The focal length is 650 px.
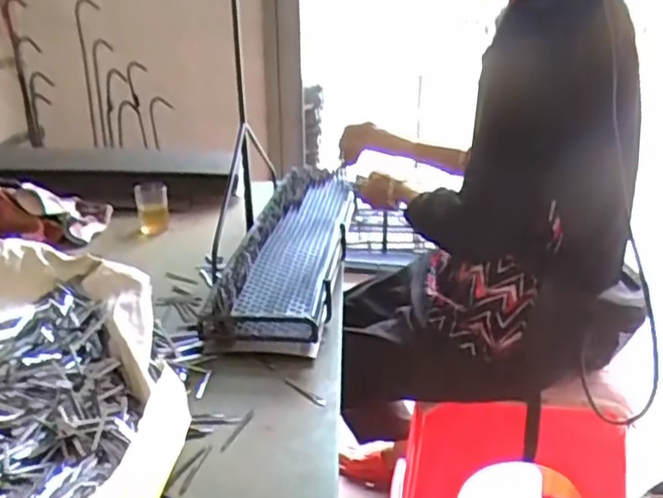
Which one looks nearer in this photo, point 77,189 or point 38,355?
point 38,355

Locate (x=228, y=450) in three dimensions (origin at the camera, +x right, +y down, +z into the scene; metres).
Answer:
(-0.105, 0.205, 0.669)

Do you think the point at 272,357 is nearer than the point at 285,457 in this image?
No

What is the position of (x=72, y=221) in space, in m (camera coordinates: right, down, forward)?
(-0.492, -0.052, 1.245)

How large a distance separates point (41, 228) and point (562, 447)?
3.242 ft

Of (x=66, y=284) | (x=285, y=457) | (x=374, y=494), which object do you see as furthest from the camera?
(x=374, y=494)

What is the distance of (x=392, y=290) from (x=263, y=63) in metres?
1.438

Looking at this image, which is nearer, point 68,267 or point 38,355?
point 38,355

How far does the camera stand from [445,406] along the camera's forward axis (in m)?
0.962

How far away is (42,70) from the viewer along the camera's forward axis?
6.453 ft

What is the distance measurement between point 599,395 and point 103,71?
5.454 feet

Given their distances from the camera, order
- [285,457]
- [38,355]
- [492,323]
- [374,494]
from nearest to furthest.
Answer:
[285,457] < [38,355] < [492,323] < [374,494]

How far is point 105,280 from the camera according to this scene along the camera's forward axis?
989mm

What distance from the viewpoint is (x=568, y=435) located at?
0.971m

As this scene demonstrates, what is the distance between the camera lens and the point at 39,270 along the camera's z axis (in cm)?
101.4

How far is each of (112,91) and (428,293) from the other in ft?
4.557

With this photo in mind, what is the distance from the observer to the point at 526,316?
89.8cm

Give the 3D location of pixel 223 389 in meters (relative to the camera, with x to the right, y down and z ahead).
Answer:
(-0.126, 0.164, 0.764)

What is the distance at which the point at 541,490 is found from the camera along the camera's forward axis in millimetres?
1453

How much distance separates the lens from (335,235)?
1.151 m

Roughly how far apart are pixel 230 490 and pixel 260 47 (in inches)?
79.71

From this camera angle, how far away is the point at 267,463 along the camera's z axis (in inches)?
25.41

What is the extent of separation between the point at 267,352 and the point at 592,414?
494 millimetres
